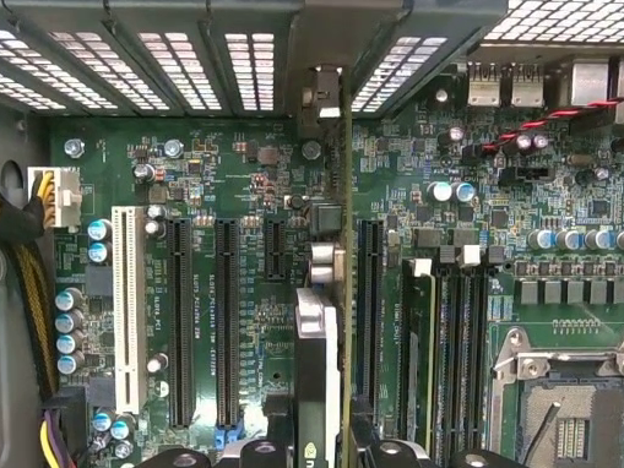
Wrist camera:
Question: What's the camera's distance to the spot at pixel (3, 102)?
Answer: From the viewpoint of this photo, the spot at pixel (3, 102) is 16.8 centimeters away.

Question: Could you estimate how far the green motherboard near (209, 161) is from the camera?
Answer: From the lens, the green motherboard near (209, 161) is about 20.7 centimeters away.

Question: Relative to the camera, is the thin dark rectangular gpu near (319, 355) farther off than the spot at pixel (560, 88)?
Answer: No.

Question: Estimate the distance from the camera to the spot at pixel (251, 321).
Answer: From the lens, the spot at pixel (251, 321) is about 21.0 centimeters away.

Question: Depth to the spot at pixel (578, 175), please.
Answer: The camera's distance to the spot at pixel (578, 175) comes out to 21.8 centimeters.

